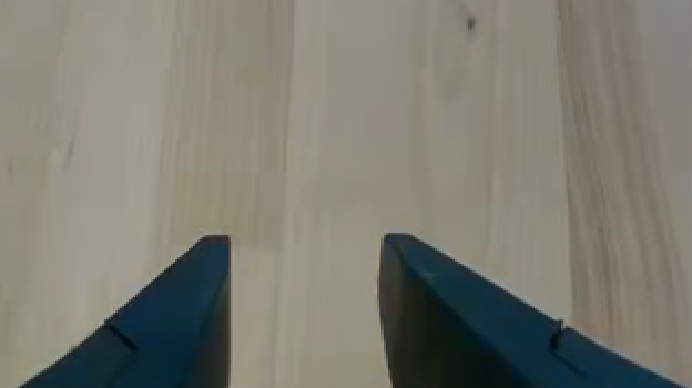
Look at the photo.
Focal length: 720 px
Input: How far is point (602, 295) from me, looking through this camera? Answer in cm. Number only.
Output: 24.5
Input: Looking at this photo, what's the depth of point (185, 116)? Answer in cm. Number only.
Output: 26.3
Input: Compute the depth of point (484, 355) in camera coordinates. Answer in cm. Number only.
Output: 7.3
